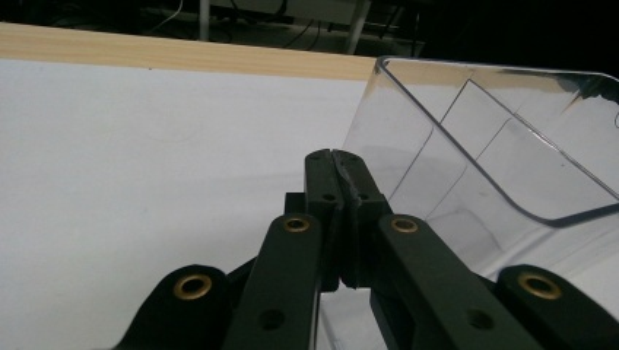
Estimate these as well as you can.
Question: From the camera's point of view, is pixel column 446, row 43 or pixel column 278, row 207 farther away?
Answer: pixel column 446, row 43

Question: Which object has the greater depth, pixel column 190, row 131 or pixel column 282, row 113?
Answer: pixel column 282, row 113

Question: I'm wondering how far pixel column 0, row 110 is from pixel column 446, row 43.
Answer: ~50.8 inches

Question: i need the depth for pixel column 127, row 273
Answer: ~5.3 inches

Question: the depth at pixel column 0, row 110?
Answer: ~7.1 inches

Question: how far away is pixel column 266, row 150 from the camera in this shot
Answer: ~8.2 inches

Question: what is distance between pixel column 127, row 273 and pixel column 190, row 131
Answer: ~3.9 inches

